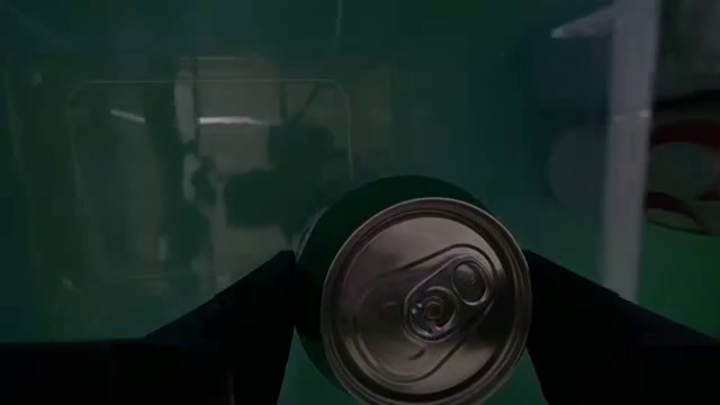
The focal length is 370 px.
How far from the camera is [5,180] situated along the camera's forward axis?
0.192 meters

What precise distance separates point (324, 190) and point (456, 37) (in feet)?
0.408

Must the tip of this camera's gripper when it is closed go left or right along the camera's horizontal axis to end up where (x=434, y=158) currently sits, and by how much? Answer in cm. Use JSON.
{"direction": "right", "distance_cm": 3.5}

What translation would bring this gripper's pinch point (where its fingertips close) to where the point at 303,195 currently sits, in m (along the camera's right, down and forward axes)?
(-0.046, -0.024, 0.111)

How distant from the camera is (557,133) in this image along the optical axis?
9.52 inches

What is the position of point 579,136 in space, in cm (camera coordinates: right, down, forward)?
(14.4, -4.5, 24.1)

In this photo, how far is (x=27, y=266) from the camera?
19.8 centimetres

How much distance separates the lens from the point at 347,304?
84 millimetres

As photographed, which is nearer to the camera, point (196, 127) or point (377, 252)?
point (377, 252)

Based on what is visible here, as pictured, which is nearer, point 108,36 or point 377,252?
point 377,252

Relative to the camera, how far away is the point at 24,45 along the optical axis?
18.7 cm

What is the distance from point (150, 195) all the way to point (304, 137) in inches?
3.64

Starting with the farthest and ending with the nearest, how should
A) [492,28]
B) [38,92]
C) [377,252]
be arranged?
[492,28], [38,92], [377,252]

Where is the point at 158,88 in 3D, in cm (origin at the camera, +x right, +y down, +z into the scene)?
(-11.2, -6.4, 20.0)

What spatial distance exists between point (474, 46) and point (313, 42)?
0.326ft

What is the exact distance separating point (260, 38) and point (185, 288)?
151mm

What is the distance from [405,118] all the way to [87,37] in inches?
7.02

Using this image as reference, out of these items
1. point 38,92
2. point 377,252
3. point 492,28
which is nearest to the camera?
point 377,252

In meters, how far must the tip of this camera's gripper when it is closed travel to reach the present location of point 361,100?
0.137

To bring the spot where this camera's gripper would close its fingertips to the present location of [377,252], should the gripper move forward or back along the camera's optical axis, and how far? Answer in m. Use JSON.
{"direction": "back", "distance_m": 0.025}

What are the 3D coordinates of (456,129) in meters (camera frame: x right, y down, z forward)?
(0.059, -0.047, 0.233)

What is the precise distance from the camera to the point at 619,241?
0.847 ft

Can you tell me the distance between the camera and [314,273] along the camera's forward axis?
87 mm

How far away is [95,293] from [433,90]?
0.757 ft

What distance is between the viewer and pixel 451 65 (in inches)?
8.93

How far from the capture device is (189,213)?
0.690 feet
